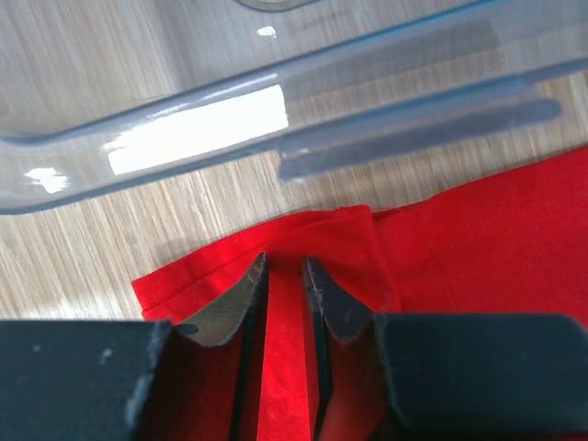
1. Quick one: the spot at (229, 229) or the spot at (457, 92), which is farther out from the camera? Answer in a sentence.
It's the spot at (229, 229).
2. Estimate depth: the spot at (133, 214). Use cm. Roughly is fine. Tell me briefly.
Looks like 17 cm.
3. Quick one: depth of the red cloth at pixel (478, 231), in cm? Roughly is fine. Tell me briefly.
Somewhere near 14 cm.
4. Guess how far the spot at (9, 299) is from the lens. Use cm. Roughly is fine. Tell me briefly.
Looks like 19 cm.
